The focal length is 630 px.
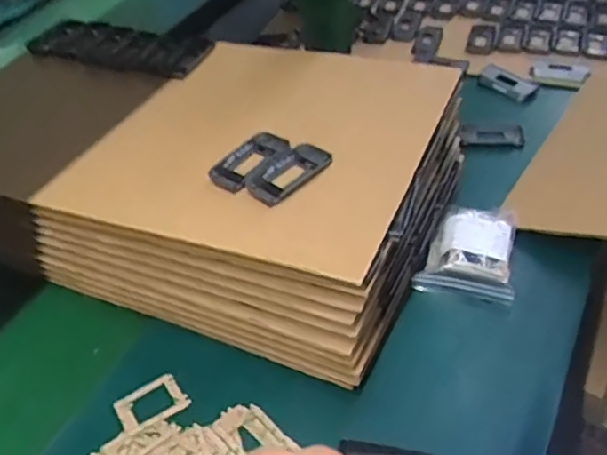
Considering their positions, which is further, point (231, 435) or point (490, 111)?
point (490, 111)

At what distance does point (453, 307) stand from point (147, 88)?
1.266ft

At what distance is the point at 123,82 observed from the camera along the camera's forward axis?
0.684m

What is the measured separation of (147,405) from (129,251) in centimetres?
13.1

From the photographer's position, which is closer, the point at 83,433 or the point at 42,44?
the point at 83,433

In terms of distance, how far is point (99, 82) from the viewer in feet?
2.280

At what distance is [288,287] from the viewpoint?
483mm

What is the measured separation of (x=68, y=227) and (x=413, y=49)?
54.8 cm

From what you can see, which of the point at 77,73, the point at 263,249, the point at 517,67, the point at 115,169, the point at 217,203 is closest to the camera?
the point at 263,249

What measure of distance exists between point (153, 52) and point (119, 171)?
0.719ft

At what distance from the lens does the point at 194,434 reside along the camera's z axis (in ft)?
1.638

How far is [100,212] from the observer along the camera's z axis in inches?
20.93

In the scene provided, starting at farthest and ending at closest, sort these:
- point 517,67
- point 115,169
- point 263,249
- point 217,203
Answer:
point 517,67, point 115,169, point 217,203, point 263,249

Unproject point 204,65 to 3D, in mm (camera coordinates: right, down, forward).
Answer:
(-108, -177, 687)

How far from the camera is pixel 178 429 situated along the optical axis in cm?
50.4

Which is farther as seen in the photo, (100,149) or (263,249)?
(100,149)

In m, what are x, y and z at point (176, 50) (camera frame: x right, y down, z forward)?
(-0.151, -0.211, 0.748)

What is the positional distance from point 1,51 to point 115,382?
78.5cm

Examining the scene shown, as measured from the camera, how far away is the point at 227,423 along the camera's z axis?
507mm

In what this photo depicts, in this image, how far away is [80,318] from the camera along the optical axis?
2.038 feet

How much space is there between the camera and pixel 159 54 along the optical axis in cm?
73.6

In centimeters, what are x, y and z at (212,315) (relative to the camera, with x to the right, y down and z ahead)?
(-7.9, 7.7, 54.7)

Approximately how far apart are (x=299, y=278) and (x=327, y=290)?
0.023 meters
